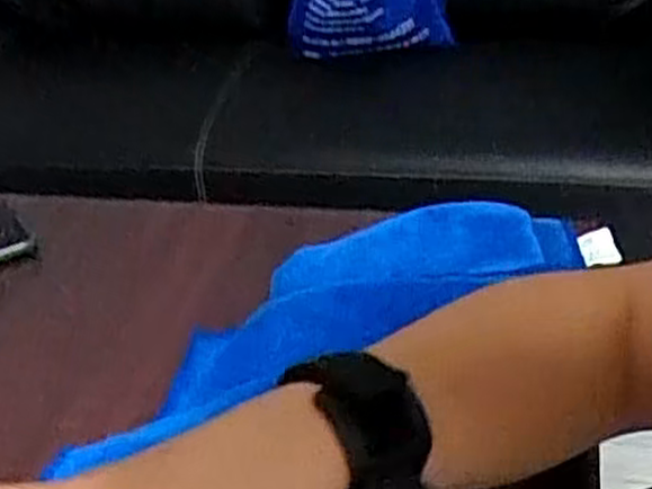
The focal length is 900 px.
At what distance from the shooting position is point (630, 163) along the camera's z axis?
1312mm

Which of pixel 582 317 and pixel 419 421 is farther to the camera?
pixel 582 317

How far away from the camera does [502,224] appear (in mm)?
538

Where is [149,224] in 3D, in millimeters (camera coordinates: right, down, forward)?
(-129, -14, 679)

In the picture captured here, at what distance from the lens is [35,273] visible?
619mm

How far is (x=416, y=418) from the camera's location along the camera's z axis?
300mm

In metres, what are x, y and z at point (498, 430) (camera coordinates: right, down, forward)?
(0.067, 0.073, 0.341)

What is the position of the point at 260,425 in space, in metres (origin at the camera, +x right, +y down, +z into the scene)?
(-0.020, 0.057, 0.283)

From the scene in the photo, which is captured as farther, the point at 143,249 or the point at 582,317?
the point at 143,249

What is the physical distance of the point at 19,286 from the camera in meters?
0.616

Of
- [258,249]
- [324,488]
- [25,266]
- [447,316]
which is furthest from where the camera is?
[258,249]

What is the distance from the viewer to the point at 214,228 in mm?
670

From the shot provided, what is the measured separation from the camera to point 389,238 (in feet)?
1.728

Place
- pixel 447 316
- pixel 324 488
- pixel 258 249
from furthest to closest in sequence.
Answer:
pixel 258 249
pixel 447 316
pixel 324 488

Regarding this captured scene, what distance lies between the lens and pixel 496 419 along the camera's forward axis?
0.340 m

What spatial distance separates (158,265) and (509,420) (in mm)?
415

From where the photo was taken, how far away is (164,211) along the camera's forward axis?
2.189 ft

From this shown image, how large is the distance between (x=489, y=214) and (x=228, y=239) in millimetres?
217

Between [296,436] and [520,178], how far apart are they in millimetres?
1117

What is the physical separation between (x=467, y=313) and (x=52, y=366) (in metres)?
0.371

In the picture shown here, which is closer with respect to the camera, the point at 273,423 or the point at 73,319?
the point at 273,423

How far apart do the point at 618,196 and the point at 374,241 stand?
93.6cm

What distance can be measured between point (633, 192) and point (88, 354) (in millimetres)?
960
